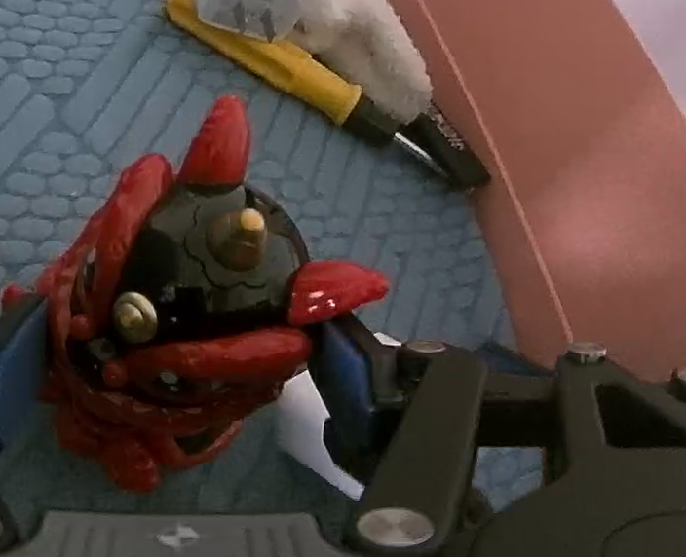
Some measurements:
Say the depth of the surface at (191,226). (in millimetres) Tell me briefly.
The surface at (191,226) appears at a camera distance of 132 mm.

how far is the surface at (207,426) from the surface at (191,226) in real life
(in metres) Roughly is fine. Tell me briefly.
distance from the surface at (191,226) to the surface at (207,426) is roughly 0.04 m

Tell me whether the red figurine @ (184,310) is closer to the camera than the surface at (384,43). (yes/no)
yes

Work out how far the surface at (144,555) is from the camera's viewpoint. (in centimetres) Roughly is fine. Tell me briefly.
Seen from the camera, the surface at (144,555) lies at a depth of 6 cm.

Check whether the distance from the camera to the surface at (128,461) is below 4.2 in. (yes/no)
no

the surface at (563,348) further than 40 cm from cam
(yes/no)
no

